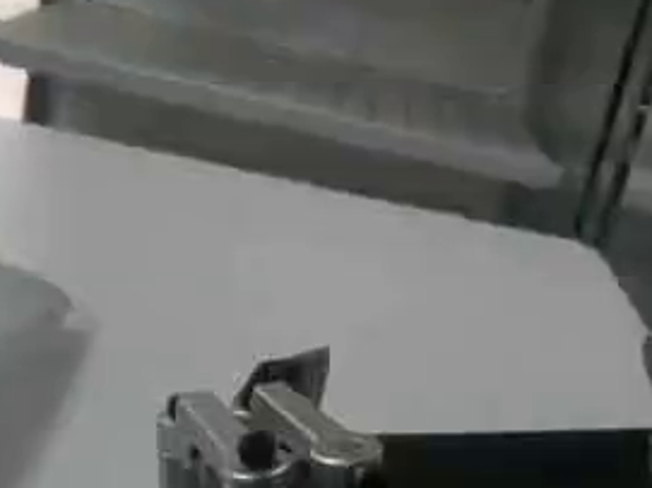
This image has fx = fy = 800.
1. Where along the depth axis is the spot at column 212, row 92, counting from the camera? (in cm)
120.1 cm.
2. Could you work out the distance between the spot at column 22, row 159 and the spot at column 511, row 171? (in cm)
77.7 cm.
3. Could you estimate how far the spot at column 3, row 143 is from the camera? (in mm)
651 mm.
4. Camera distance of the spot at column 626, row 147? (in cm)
107.9 cm.
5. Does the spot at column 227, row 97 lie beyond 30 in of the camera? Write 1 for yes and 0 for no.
1
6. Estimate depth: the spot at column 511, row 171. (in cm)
121.4 cm.
